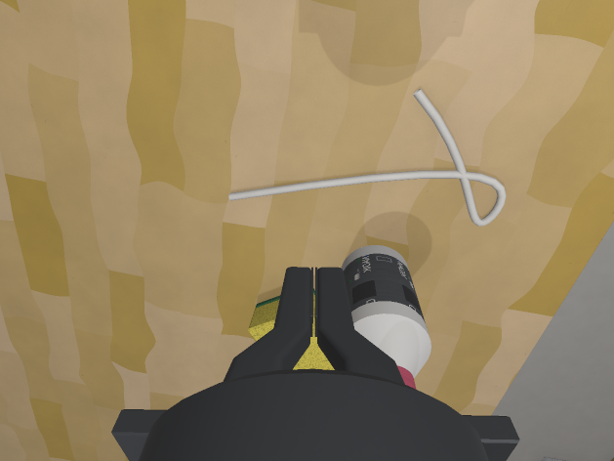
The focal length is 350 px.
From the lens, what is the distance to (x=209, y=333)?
38.3 centimetres

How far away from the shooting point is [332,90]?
26.2 cm

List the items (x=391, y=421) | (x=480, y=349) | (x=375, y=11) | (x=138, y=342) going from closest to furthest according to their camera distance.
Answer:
1. (x=391, y=421)
2. (x=375, y=11)
3. (x=480, y=349)
4. (x=138, y=342)

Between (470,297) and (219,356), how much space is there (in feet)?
0.892

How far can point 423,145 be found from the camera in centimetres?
27.4

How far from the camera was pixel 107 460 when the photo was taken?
1.683 ft

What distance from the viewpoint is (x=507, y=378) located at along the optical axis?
37.6 centimetres

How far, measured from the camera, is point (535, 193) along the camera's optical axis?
0.284 m

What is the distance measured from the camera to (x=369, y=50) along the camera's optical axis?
0.815ft

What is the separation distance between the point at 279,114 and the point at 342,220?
0.334 feet

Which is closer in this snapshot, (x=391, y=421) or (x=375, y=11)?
(x=391, y=421)

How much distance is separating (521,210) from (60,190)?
400 millimetres

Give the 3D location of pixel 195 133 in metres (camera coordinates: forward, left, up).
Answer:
(0.285, 0.090, 0.078)

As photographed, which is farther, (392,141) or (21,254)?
(21,254)

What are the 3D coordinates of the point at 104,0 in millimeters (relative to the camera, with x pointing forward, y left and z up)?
(248, 141, 161)

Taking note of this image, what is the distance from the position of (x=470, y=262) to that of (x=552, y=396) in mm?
1523

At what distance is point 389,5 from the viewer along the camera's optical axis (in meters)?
0.235
